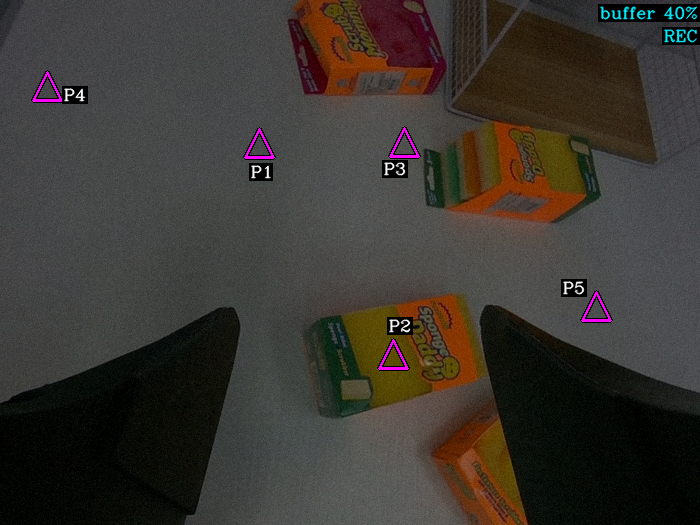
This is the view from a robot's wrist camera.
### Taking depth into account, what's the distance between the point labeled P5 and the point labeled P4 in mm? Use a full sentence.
The straight-line distance between the point labeled P5 and the point labeled P4 is 579 mm.

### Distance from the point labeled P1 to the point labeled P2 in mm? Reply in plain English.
Straight-line distance, the point labeled P2 to the point labeled P1: 240 mm.

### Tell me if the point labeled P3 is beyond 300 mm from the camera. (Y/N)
Y.

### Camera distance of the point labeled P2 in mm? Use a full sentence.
The range from the camera to the point labeled P2 is 313 mm.

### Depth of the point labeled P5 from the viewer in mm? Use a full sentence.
The distance from the camera to the point labeled P5 comes out to 461 mm.

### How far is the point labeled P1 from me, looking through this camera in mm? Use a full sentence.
The depth of the point labeled P1 is 413 mm.

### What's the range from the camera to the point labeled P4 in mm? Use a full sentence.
Looking through the camera, the point labeled P4 is about 374 mm away.

